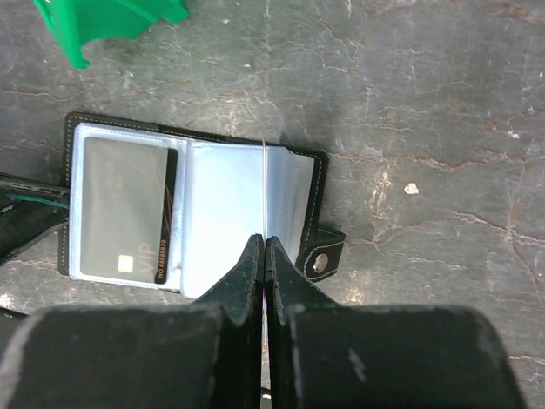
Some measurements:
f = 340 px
Q1. Estimate depth: the spot at pixel [510, 219].
A1. 18.1 centimetres

Q2. What is the distance between the camera and the spot at pixel [106, 248]?
A2. 20.6 centimetres

Q3. For my depth test, please say which of the spot at pixel [27, 288] and the spot at pixel [262, 167] is the farther object.
A3. the spot at pixel [27, 288]

Q4. How far away does the spot at pixel [160, 236] sit from the point where this was shot?
A4. 20.6 centimetres

Q5. Say whether the spot at pixel [400, 81] is located less than 36 centimetres from the camera that shot this.
A5. yep

Q6. How far is the spot at pixel [369, 16] from where the picture was taken?
A6. 17.3 centimetres

